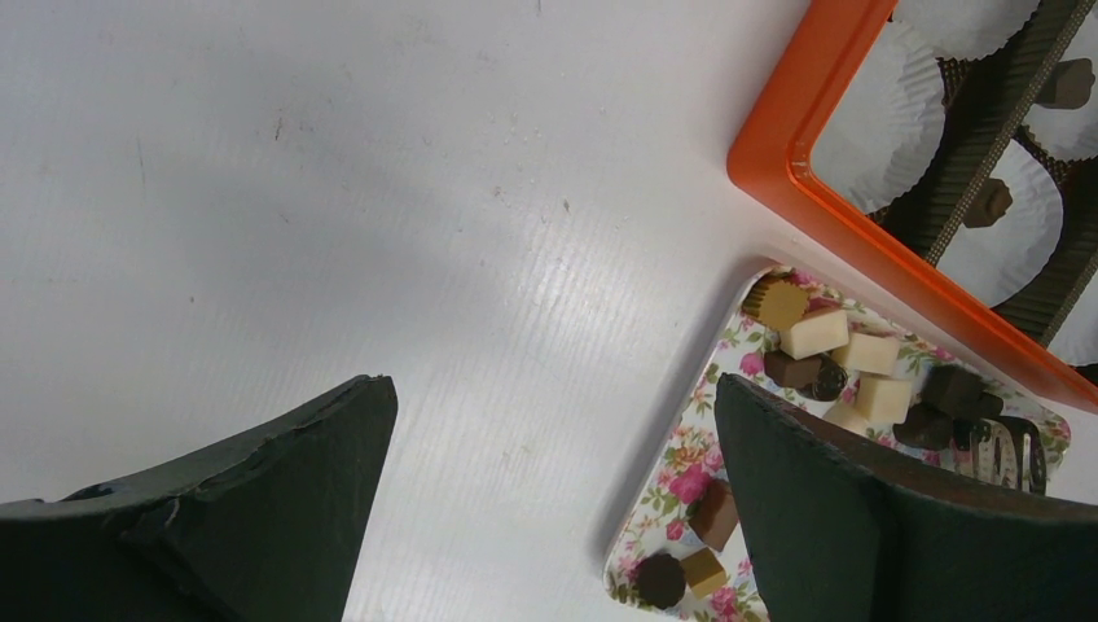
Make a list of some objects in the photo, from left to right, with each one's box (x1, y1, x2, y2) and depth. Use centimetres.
floral tray: [605, 267, 1071, 622]; 32.7 cm
dark brown chocolate: [636, 553, 686, 609]; 32.6 cm
milk chocolate: [681, 548, 729, 599]; 33.0 cm
dark brown chocolate: [689, 479, 738, 552]; 32.1 cm
orange plastic crate: [728, 0, 1098, 413]; 26.2 cm
dark brown chocolate: [764, 351, 821, 389]; 31.4 cm
white chocolate: [779, 308, 849, 360]; 31.3 cm
dark brown chocolate: [796, 355, 848, 402]; 32.2 cm
white paper plate: [811, 23, 945, 214]; 30.1 cm
white chocolate: [831, 332, 900, 376]; 32.4 cm
white chocolate: [855, 374, 913, 424]; 33.1 cm
dark brown chocolate: [893, 403, 953, 451]; 35.2 cm
dark brown chocolate: [922, 365, 985, 420]; 35.1 cm
white paper plate: [937, 141, 1063, 306]; 33.8 cm
dark brown chocolate: [963, 178, 1013, 228]; 32.1 cm

